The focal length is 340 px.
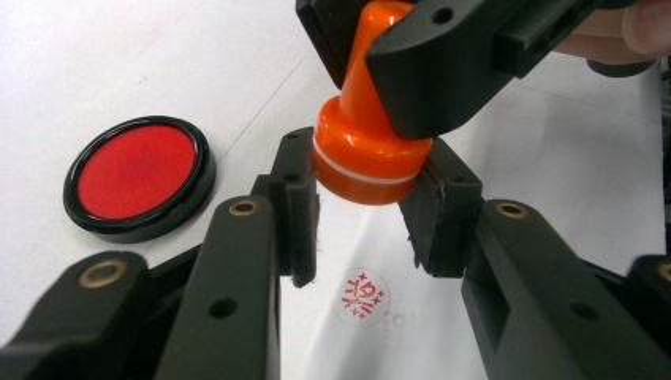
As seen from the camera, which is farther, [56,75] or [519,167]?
[56,75]

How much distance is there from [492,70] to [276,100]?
159mm

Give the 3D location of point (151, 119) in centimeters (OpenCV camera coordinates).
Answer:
(-9.7, -3.7, 18.0)

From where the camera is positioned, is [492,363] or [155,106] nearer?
[492,363]

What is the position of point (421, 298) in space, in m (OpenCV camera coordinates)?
(0.034, 0.043, 0.136)

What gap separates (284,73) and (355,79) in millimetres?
159

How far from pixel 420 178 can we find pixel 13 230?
0.633 ft

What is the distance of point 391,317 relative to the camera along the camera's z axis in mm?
132

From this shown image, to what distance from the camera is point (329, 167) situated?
0.079 meters

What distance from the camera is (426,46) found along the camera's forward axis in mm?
51

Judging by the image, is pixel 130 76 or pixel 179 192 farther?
pixel 130 76

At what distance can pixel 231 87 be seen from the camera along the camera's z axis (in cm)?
21.2

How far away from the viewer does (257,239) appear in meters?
0.061

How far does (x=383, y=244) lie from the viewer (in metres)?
0.150

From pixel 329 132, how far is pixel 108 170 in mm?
137

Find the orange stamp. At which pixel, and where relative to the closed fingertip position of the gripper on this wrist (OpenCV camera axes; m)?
(364, 149), offset (0.002, -0.004, -0.031)

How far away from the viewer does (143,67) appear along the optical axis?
0.749 feet

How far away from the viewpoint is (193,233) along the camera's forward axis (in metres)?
0.158
